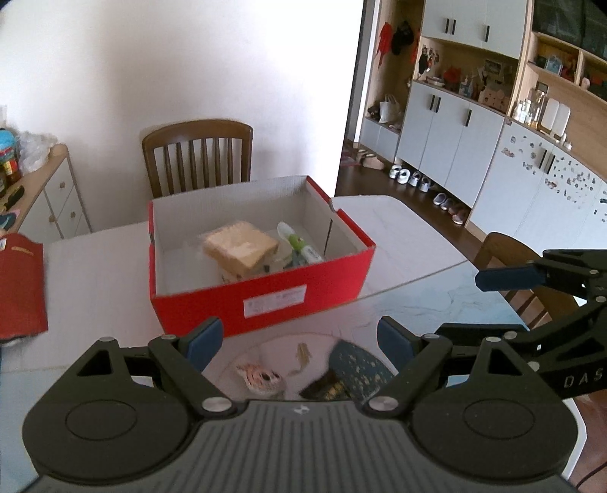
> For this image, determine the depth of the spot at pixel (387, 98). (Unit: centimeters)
262 centimeters.
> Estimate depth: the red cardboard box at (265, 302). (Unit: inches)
13 inches.
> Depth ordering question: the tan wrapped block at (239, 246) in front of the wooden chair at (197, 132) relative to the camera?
Yes.
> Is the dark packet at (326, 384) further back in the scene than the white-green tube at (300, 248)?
No.
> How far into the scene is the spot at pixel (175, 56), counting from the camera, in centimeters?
80 centimeters.
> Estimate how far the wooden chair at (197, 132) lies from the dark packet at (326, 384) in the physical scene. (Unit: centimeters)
105 centimeters.
